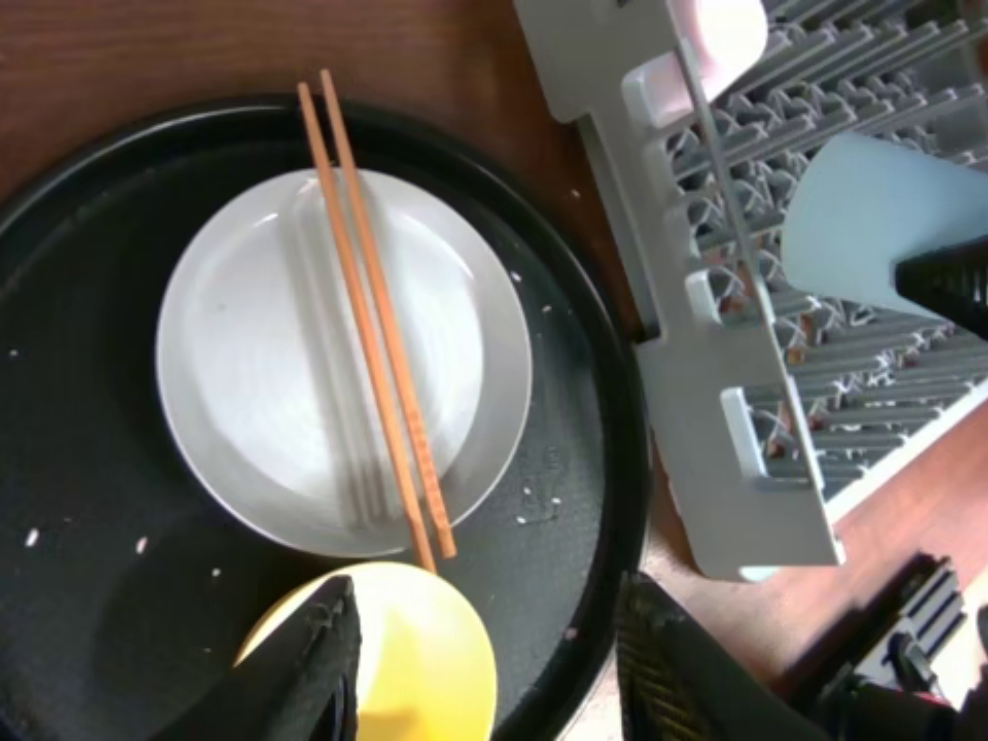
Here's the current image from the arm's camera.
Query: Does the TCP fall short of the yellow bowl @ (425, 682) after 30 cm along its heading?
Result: nope
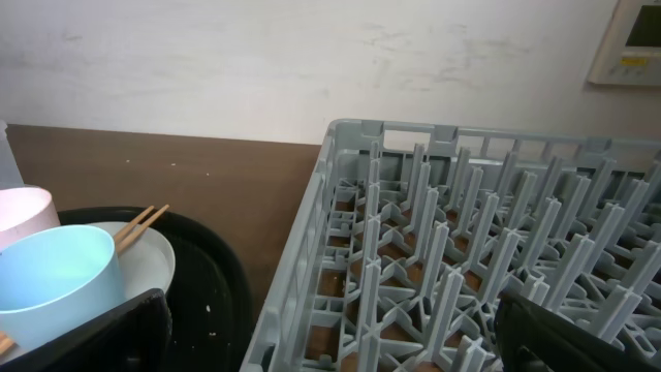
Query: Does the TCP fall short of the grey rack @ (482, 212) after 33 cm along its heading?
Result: nope
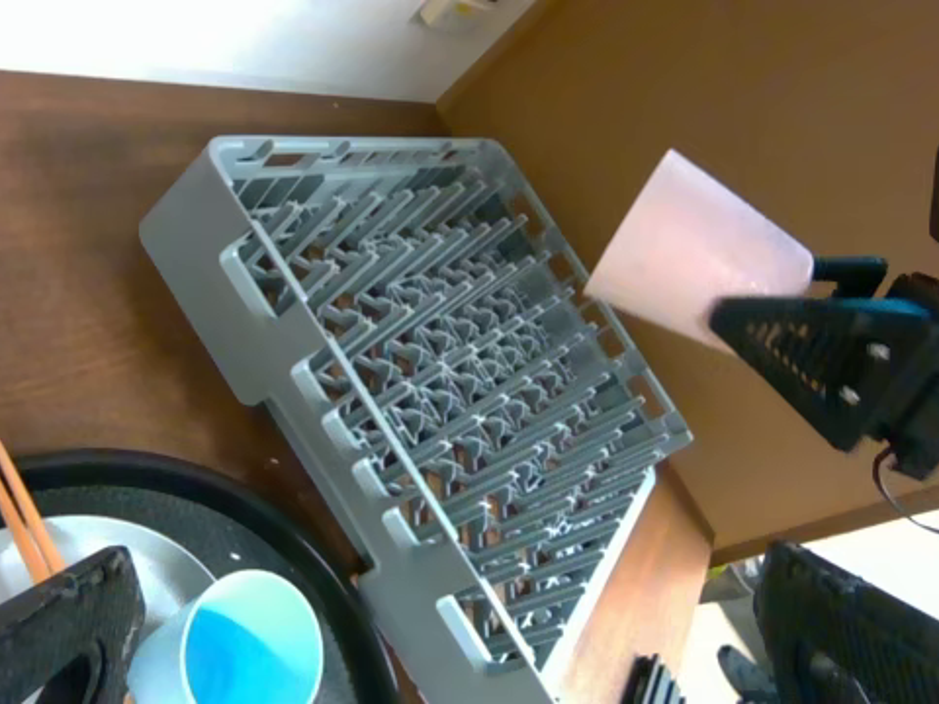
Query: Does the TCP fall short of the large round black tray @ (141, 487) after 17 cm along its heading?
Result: yep
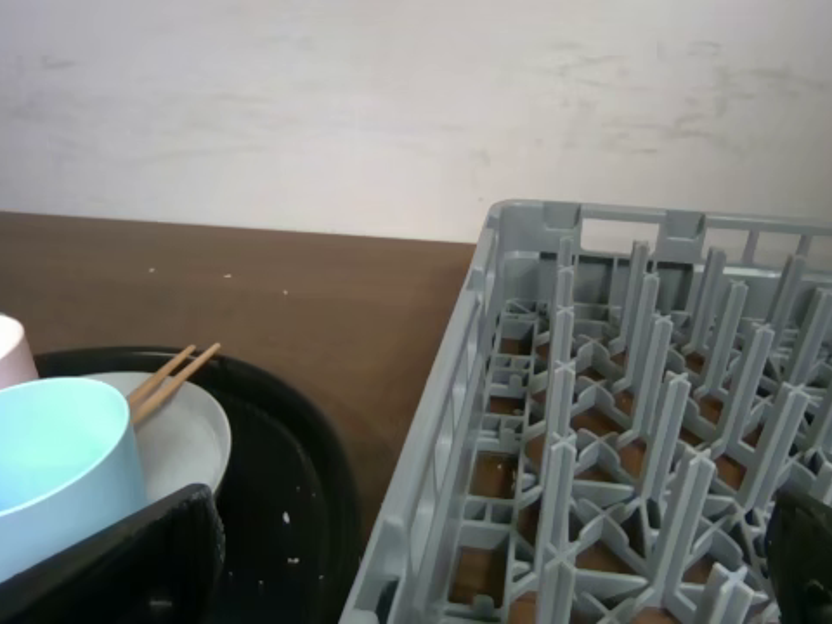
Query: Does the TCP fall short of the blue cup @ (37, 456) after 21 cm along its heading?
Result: nope
